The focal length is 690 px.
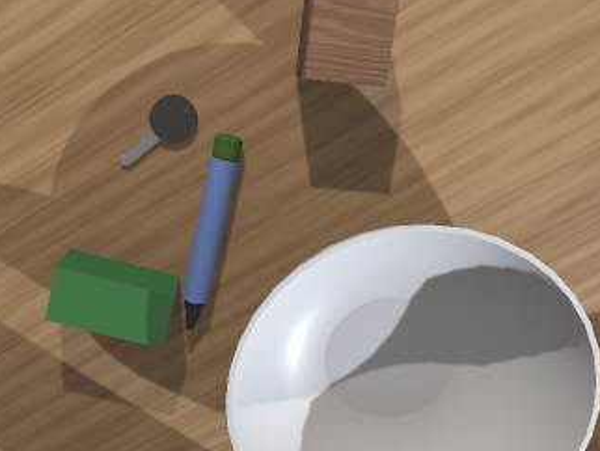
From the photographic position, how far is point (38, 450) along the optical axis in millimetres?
419

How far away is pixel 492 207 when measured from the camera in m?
0.403

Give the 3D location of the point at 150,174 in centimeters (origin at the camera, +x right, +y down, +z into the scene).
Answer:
(-8.4, -2.9, 38.0)

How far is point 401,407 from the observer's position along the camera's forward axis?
1.401 ft

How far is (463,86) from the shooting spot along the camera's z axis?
0.383 meters

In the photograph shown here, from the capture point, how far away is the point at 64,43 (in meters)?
0.357

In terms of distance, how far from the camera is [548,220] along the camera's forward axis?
408 millimetres

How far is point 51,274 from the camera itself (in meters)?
0.390

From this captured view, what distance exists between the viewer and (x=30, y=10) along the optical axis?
35.1 centimetres

